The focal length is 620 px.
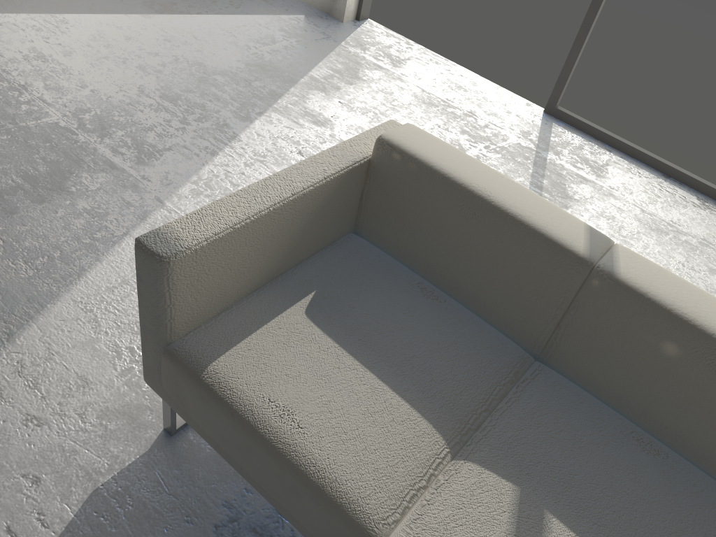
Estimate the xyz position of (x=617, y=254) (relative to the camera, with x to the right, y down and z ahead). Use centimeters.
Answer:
(53, -3, 128)

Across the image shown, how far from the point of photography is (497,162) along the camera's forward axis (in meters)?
2.76

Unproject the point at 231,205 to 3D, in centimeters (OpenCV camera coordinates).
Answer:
(-26, -13, 125)

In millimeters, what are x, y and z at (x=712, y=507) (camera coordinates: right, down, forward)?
(689, 464, 1204)

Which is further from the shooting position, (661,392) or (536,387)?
(536,387)

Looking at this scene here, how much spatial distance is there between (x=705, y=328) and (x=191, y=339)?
0.99 meters

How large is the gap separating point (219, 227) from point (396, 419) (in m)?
0.51

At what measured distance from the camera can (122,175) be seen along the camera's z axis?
7.20 feet

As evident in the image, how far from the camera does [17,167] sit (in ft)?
6.95

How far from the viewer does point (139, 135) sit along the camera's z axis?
2387 mm

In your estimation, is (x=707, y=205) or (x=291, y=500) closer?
(x=291, y=500)

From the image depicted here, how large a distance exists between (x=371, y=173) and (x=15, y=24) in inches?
89.1

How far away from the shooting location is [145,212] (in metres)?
2.08

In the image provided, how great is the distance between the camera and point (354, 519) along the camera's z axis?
1.06 meters

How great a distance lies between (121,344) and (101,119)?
1.14m

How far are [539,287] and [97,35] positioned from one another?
8.29 ft

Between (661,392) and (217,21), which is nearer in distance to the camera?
(661,392)

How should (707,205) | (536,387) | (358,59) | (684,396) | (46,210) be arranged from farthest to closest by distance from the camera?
(358,59), (707,205), (46,210), (536,387), (684,396)

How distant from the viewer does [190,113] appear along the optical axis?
257 cm

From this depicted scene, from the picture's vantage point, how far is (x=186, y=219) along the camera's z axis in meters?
1.20

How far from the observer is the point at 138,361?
164 cm

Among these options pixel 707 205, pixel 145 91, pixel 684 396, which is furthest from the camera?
pixel 707 205

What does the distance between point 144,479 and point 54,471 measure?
7.7 inches
